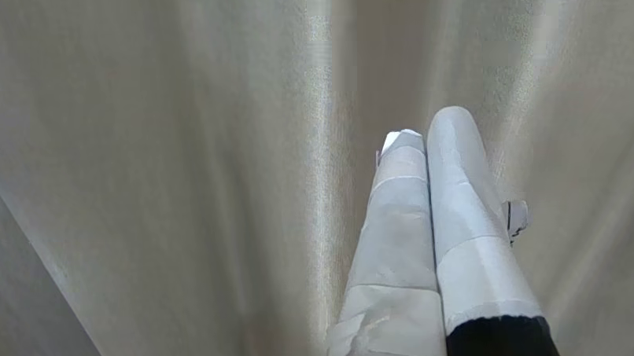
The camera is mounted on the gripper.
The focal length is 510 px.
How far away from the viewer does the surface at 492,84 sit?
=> 10.4 inches
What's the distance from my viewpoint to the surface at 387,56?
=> 10.3 inches
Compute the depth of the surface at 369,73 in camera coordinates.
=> 10.6 inches
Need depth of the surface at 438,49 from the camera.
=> 10.1 inches
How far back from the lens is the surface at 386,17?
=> 9.8 inches
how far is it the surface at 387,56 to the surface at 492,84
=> 2.4 inches
